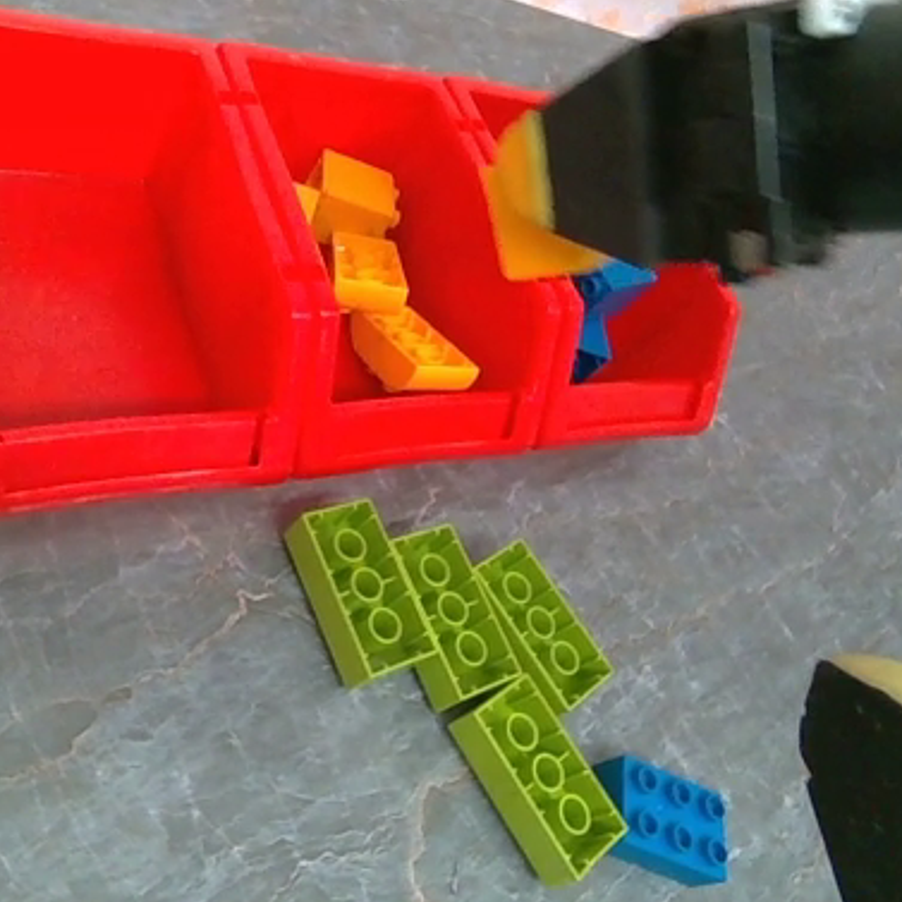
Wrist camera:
- right shift needed to reach the orange-yellow brick at 400,348?
Options: Yes | No
- Yes
- right shift needed to reach the blue lego at 678,819?
Options: No | Yes
- Yes
- Quick one: in the hand's frame, is the blue lego at 678,819 up or down from the tool line, and how far?
Options: 9.3 inches up | 9.3 inches down
- 9.3 inches down
- What advance is still needed to bring the fingertips level with the orange-yellow brick at 400,348?
Options: 20.3 inches | 6.9 inches | 11.8 inches
- 11.8 inches
- Going 10 inches along the direction the fingers point: short of the blue lego at 678,819 still?
Options: Yes | No
- No
